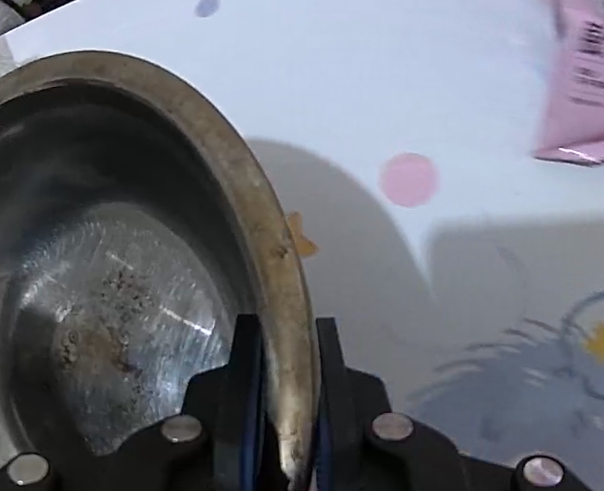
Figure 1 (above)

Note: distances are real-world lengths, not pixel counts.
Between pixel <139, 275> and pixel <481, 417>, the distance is 142 millimetres.
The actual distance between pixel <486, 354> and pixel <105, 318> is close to 146 millimetres.
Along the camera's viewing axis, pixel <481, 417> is 184 millimetres out.
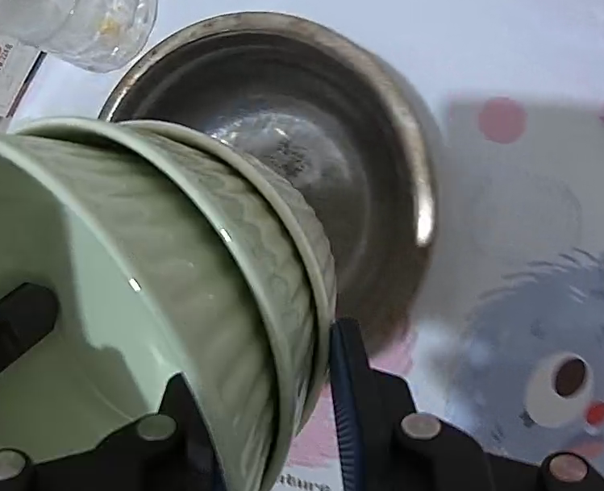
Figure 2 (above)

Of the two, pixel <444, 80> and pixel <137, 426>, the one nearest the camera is pixel <137, 426>.
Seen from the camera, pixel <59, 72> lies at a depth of 321 millimetres.
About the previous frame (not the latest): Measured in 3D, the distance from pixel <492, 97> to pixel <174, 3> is 193 millimetres.
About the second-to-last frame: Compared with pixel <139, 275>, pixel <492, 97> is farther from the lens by 41 millimetres.
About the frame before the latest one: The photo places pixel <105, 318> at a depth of 164 millimetres.
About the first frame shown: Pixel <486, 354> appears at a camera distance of 187 millimetres.
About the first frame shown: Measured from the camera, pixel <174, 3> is 269 millimetres away.
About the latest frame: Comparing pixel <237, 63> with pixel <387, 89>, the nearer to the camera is pixel <387, 89>.
